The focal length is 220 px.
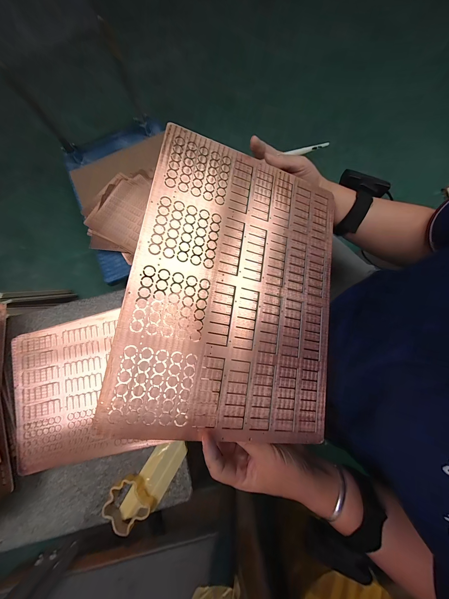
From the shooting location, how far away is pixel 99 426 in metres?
0.189

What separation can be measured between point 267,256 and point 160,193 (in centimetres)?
14.0

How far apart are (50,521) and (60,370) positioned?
259 mm

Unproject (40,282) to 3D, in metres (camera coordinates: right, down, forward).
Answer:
(-0.870, -0.080, 1.033)

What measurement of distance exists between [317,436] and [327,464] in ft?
0.169

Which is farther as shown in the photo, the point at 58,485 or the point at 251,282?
the point at 58,485

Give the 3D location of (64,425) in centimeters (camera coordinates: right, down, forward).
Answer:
(-28.6, 22.4, 39.0)

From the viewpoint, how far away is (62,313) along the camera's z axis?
465 mm

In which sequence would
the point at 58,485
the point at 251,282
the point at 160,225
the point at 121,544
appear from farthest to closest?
the point at 58,485 > the point at 121,544 > the point at 251,282 > the point at 160,225

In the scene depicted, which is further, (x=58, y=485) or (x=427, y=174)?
(x=427, y=174)

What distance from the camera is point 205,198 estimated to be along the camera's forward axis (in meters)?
0.253

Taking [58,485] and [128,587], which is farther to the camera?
[58,485]

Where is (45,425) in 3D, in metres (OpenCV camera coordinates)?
(-0.320, 0.226, 0.390)

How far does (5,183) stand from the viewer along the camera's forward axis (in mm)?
1122

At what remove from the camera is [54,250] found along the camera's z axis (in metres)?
1.081

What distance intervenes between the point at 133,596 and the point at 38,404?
1.031 ft

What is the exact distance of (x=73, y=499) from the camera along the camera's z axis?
392 millimetres

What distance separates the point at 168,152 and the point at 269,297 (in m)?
0.201

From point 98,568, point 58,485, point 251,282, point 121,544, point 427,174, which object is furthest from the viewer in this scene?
point 427,174

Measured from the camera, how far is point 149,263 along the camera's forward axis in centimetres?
22.3

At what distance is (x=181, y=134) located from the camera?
25.4 cm

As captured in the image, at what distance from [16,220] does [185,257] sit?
143.7cm

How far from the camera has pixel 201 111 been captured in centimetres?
128.6
